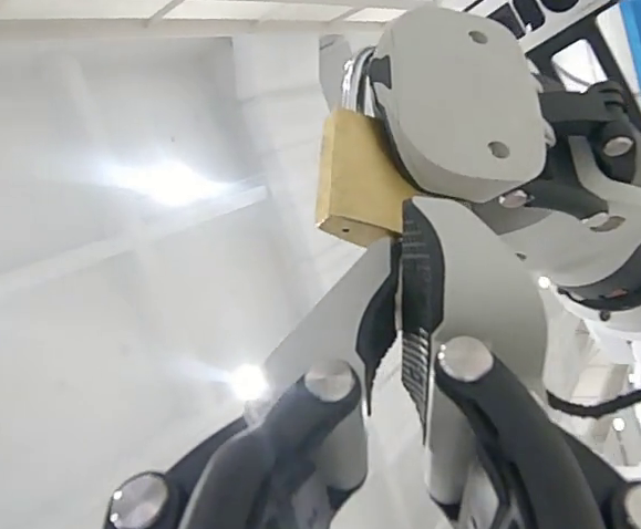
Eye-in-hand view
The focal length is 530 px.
1. in the picture how much farther away the spot at (233, 203) is than the spot at (638, 151)
Reply in plain English.
My estimate is 3.27m.
2. What's the straight distance from the spot at (638, 151) over to the spot at (49, 90)? Reply in plain English.
Somewhere around 3.07m.
3. Estimate the true distance between the spot at (238, 130) and the spot at (115, 341). Reply in plain English.
Roughly 1.57m.
4. distance from camera to the spot at (238, 130)? Reply in plain English.
Looks like 3.54m.
